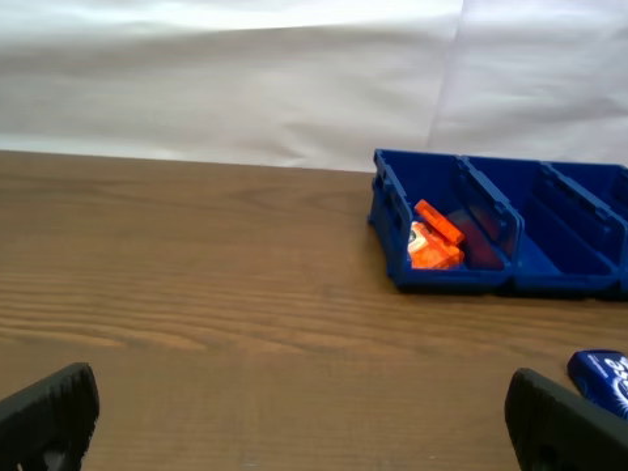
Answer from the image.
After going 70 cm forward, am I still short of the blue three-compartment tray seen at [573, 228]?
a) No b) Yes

a

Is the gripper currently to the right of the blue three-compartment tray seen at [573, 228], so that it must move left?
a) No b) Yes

a

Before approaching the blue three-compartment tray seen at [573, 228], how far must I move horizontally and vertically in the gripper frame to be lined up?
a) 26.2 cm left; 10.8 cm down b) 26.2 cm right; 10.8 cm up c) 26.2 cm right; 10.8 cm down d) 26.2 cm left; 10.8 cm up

c

